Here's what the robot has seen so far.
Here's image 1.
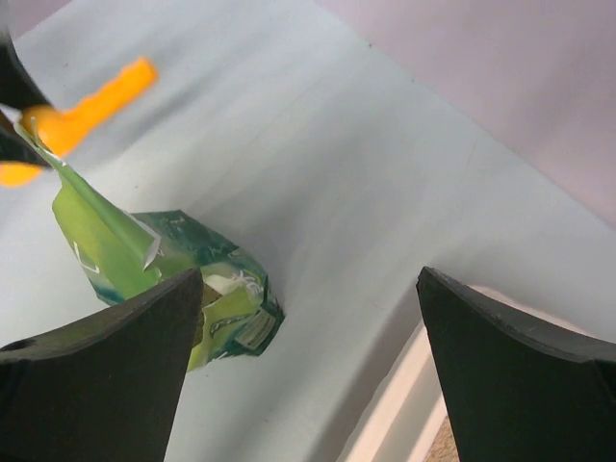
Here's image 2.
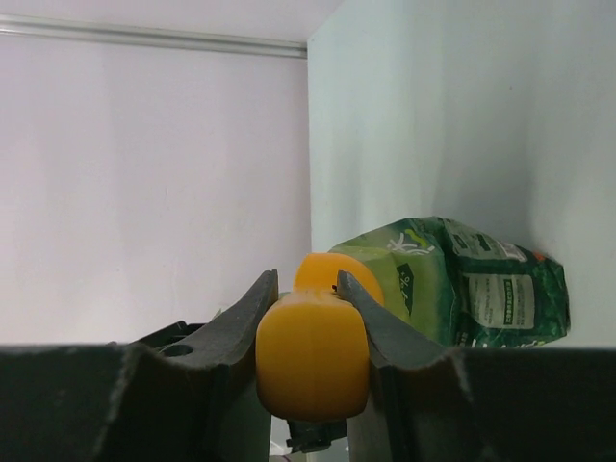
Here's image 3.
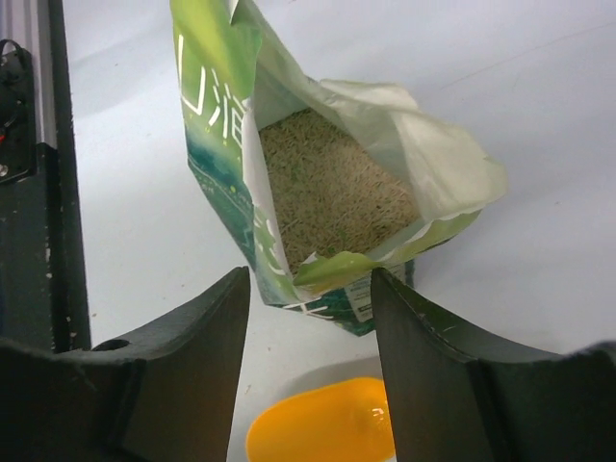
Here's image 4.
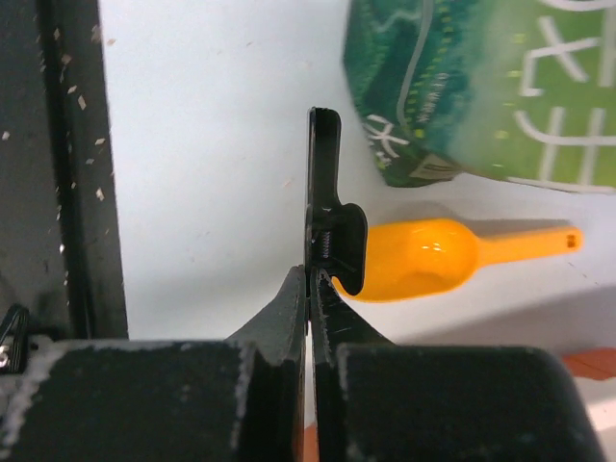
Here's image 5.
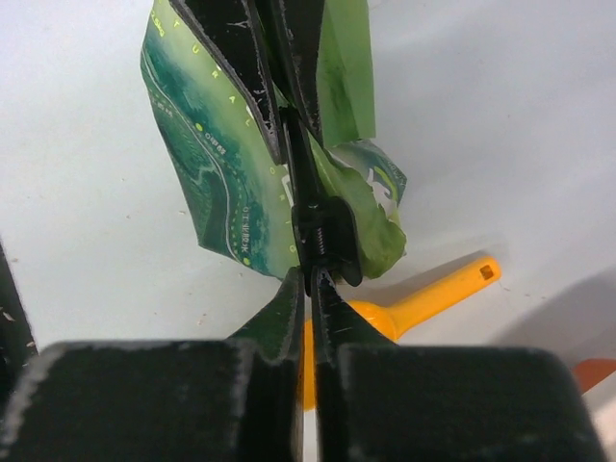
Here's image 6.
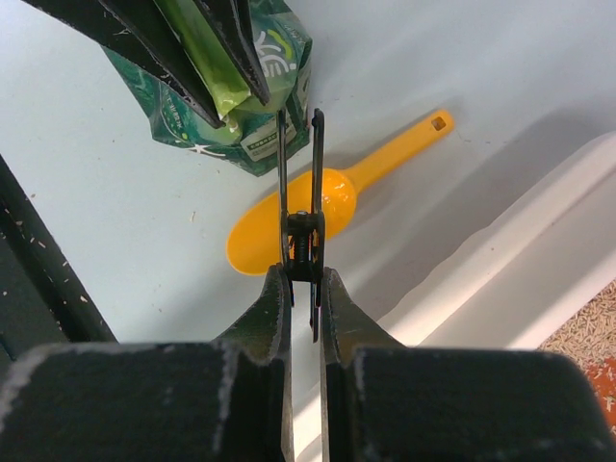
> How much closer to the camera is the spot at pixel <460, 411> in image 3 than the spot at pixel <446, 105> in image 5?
294 mm
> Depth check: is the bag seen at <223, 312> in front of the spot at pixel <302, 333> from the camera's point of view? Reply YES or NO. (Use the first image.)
YES
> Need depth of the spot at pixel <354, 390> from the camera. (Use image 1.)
469 mm
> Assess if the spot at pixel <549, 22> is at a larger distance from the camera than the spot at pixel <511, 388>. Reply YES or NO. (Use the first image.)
YES
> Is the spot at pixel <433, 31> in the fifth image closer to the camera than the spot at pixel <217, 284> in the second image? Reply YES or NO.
YES
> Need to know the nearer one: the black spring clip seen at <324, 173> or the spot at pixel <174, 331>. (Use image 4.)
the black spring clip seen at <324, 173>
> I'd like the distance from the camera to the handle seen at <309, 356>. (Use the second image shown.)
77 mm
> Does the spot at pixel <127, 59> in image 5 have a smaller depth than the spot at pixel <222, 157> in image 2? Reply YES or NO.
YES
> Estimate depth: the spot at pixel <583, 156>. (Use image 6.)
247 mm
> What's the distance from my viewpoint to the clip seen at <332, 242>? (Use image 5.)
147 mm
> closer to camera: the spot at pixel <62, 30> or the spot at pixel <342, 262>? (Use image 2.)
the spot at pixel <342, 262>
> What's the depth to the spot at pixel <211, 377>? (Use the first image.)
475 mm
